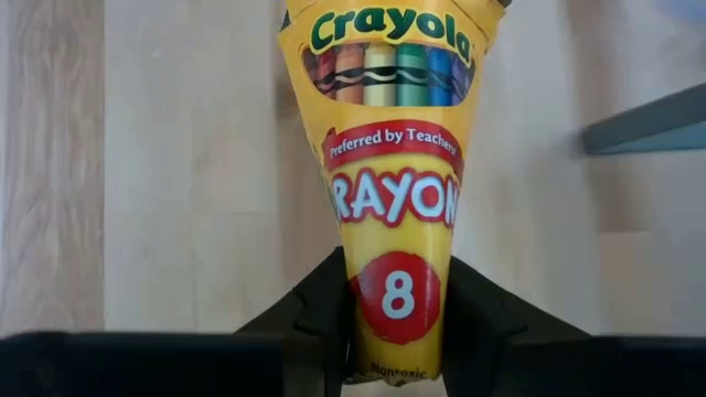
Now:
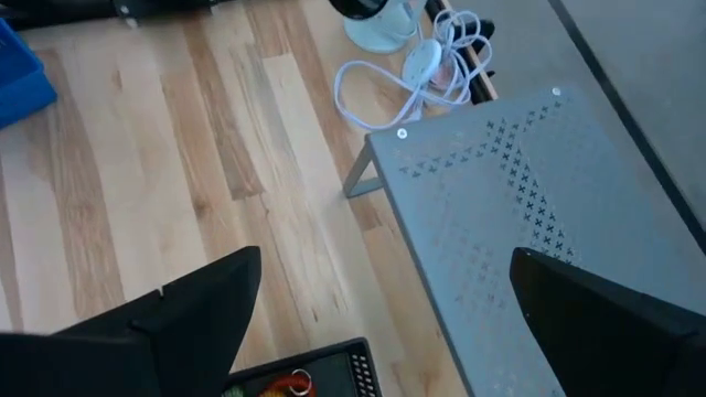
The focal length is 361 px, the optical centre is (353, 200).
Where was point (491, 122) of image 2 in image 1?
out of view
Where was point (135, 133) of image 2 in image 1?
out of view
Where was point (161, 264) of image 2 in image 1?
[187, 193]
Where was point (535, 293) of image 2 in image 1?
on the gripper
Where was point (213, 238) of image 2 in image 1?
[299, 167]
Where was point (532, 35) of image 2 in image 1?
out of view
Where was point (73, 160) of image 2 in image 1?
out of view
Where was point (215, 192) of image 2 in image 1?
hidden
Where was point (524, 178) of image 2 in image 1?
out of view
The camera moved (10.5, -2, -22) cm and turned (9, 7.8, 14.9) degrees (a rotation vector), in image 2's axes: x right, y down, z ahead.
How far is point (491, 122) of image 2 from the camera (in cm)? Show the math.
Match in image 1: out of view, so can't triangulate
Estimated depth ~ 32.8 cm
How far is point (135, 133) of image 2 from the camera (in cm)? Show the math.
Match in image 1: out of view, so can't triangulate
Estimated depth ~ 42.8 cm
